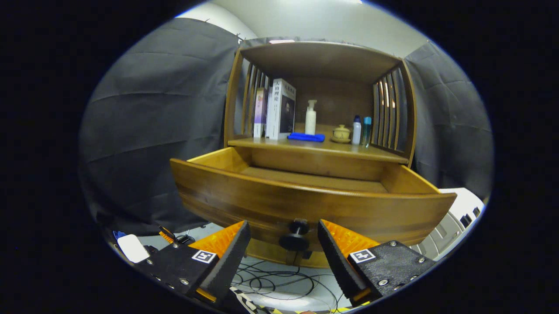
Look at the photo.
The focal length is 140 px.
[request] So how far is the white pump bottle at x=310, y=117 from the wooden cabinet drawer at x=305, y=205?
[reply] 18.8 inches
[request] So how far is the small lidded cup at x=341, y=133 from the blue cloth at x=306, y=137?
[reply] 5.6 inches
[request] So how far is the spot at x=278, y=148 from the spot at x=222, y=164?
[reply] 6.5 inches
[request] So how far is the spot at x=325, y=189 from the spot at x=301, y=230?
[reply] 2.8 inches
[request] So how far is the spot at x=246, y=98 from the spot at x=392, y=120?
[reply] 21.3 inches
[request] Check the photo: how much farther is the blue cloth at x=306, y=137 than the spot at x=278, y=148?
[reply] 6.4 inches
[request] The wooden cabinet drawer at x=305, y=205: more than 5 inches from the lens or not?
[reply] yes
